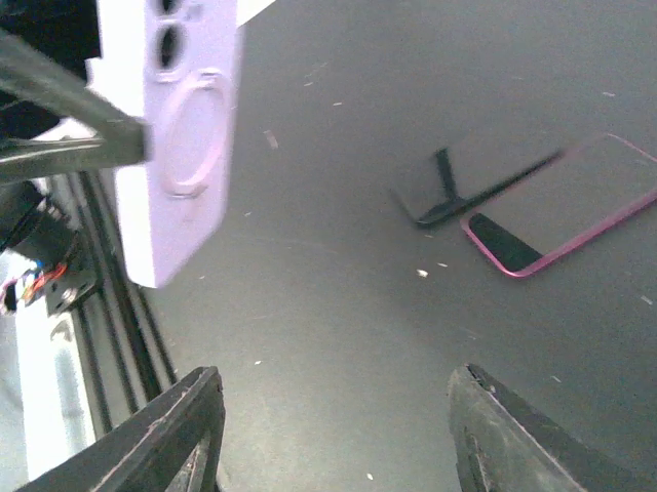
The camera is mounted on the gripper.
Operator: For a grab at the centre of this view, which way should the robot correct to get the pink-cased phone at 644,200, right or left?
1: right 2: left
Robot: 1
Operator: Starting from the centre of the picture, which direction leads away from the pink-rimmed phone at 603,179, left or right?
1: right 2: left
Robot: 2
